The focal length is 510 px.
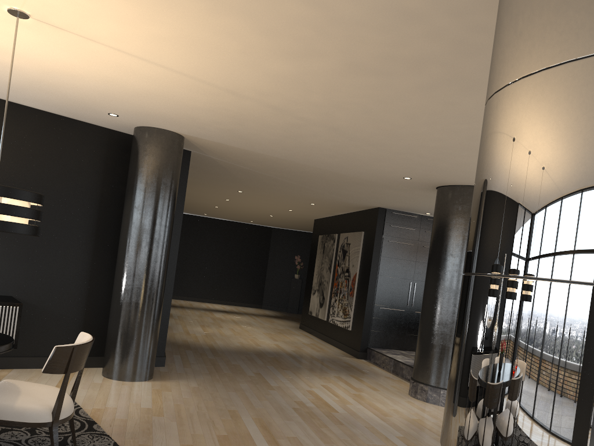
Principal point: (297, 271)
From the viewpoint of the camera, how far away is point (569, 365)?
130 cm

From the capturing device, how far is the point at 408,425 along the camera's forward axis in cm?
522

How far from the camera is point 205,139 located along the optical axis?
18.7ft

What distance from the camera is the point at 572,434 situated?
128cm

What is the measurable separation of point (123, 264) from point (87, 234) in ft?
2.13

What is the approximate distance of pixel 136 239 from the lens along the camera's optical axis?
18.0ft

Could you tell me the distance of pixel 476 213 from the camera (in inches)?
66.4

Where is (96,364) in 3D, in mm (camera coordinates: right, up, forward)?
(-2321, -1064, 5913)

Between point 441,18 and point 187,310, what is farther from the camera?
point 187,310

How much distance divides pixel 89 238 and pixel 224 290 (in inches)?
430

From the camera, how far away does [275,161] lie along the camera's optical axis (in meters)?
6.42

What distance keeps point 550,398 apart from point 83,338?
3.01 meters

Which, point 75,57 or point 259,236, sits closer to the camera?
point 75,57

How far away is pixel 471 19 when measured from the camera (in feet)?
8.13

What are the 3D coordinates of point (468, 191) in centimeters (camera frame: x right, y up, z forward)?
(211, 99, 630)

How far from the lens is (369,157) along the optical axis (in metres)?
5.55

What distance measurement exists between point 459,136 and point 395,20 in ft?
6.59

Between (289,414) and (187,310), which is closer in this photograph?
(289,414)

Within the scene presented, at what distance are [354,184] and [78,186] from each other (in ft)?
11.9

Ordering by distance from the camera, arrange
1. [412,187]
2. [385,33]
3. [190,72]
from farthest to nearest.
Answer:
1. [412,187]
2. [190,72]
3. [385,33]

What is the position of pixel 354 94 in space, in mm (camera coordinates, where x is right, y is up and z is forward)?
(413, 1283, 3700)

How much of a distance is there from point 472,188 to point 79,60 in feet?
14.9

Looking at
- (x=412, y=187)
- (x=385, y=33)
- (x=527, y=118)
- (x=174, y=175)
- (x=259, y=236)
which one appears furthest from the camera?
(x=259, y=236)
